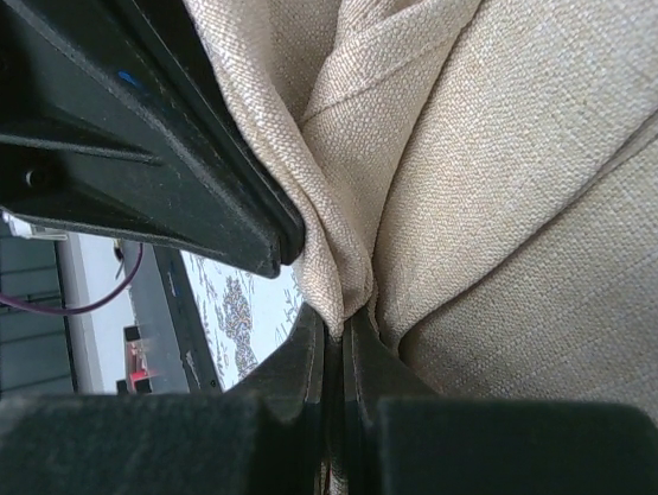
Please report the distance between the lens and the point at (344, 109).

0.103m.

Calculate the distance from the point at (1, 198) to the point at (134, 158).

0.045m.

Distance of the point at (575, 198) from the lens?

0.086m.

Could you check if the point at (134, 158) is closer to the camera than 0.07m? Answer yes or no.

No.

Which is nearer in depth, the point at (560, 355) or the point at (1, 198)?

The point at (560, 355).

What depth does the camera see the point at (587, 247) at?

0.086m.

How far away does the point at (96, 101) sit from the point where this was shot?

0.107m.

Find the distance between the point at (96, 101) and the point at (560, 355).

0.115m.

